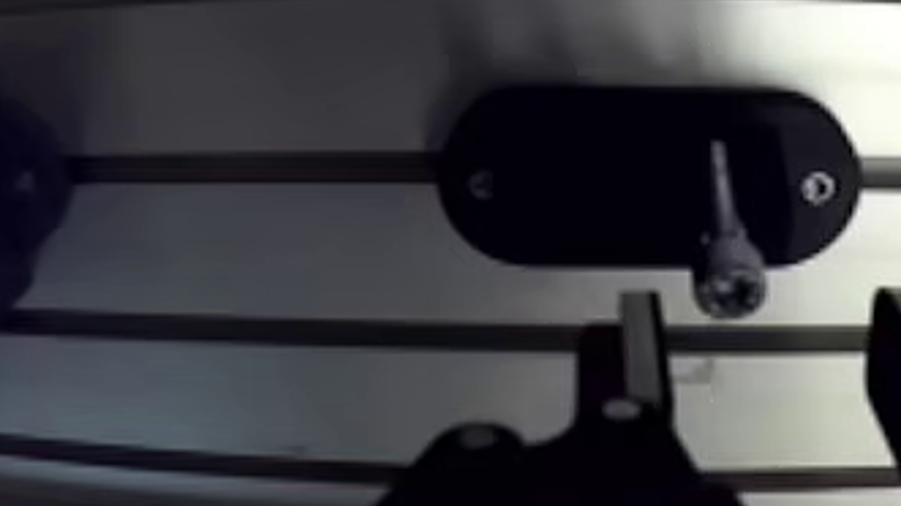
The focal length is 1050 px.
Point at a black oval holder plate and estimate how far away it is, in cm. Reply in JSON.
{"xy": [575, 161], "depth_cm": 25.1}
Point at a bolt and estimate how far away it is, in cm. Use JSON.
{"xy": [817, 183], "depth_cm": 25.2}
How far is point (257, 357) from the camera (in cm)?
29.1
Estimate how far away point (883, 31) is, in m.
0.246
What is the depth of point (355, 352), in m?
0.289
